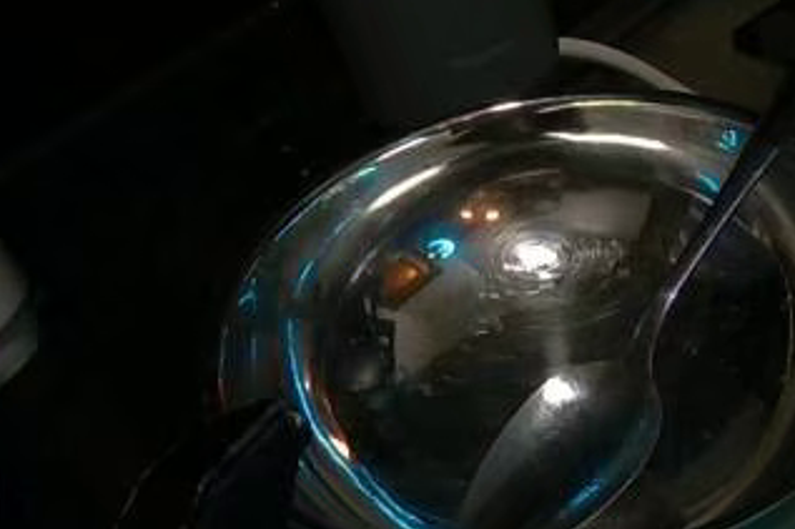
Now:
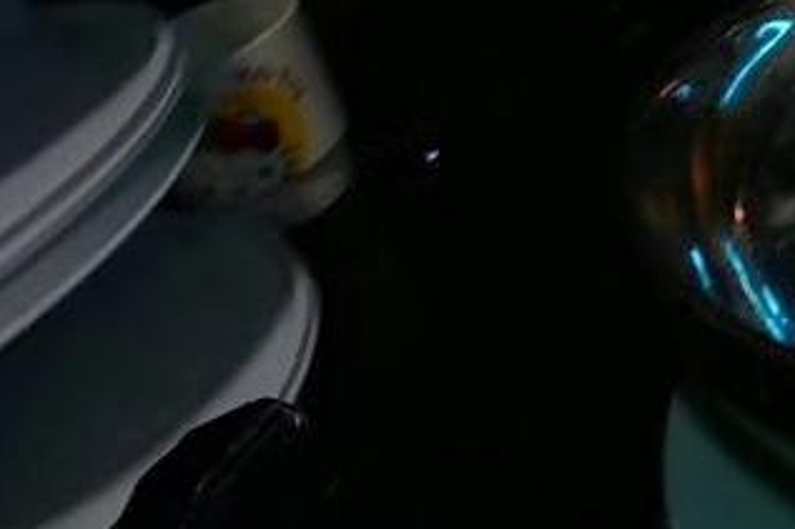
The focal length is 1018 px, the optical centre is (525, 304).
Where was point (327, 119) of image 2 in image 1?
[2, 290]
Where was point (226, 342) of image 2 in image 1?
out of view
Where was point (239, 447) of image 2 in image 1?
on the gripper
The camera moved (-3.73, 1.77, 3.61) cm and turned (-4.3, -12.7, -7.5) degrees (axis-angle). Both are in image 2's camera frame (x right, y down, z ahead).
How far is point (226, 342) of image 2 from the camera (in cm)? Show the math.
In image 1: out of view, so can't triangulate
Estimated depth ≈ 37.0 cm
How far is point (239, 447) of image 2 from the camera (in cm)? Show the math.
In image 1: it moves with the camera, so can't triangulate
Estimated depth ≈ 9.0 cm
